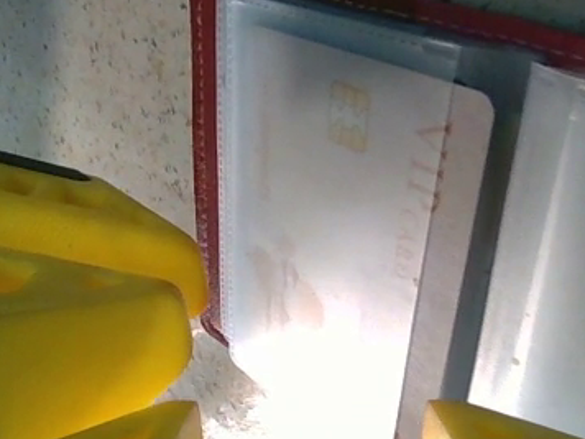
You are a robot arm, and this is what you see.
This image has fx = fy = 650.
**Please report the distance between the lens and the point at [511, 244].
a. 9.9 cm b. 20.6 cm**
a

**Please tell me the depth of the point at [368, 334] as seen from the camera.
a. 19.0 cm b. 12.4 cm c. 29.3 cm d. 8.1 cm**
b

**Judging from the image, how far is the point at [306, 196] from the point at [198, 94]?
a. 7.2 cm b. 5.0 cm**
b

**What depth does the camera see the point at [68, 304] at?
a. 9.2 cm b. 18.5 cm c. 4.5 cm d. 2.2 cm**
a

**So how far away from us is the point at [344, 186] in this picture?
a. 3.2 cm b. 11.5 cm c. 1.7 cm d. 6.1 cm**
b

**Measure how far the point at [68, 304] and the point at [368, 334] are from each other.
a. 10.2 cm b. 3.2 cm c. 5.7 cm**
c

**camera to the point at [225, 40] distance pls
a. 22.2 cm b. 13.0 cm**
b

**The point at [198, 94] is how far from the camera?
a. 15.8 cm b. 8.0 cm**
a

